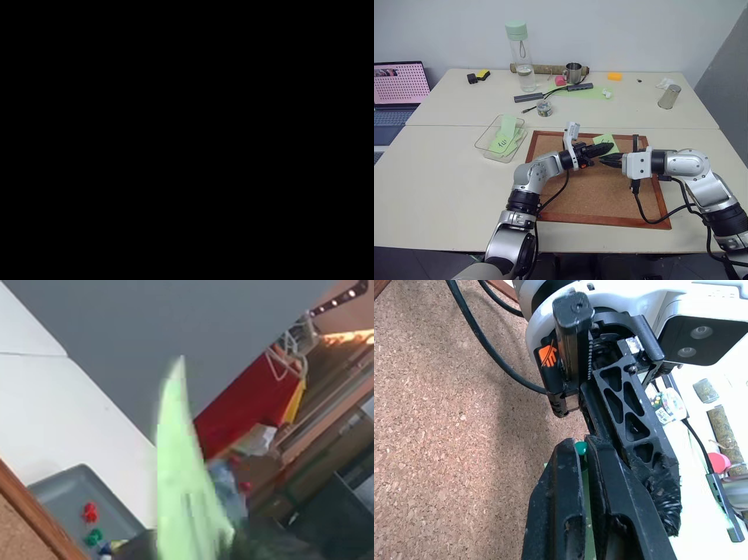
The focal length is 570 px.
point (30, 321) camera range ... 55.9 cm.
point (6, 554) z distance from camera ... 21.8 cm.
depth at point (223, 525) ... 8.9 cm.
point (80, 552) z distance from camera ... 25.8 cm.
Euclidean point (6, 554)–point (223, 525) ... 15.5 cm.
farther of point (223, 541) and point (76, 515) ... Point (76, 515).
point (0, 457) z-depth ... 29.4 cm.
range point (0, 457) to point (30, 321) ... 29.4 cm.
